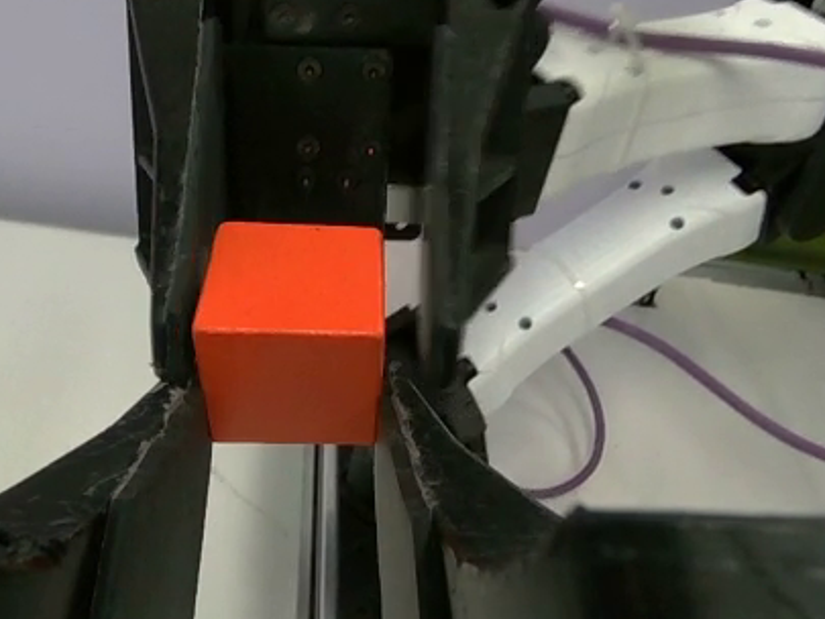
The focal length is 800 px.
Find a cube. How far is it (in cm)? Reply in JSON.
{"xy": [290, 336], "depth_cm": 12.7}
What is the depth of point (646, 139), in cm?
36.5
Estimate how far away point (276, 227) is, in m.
0.14
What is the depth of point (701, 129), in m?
0.38
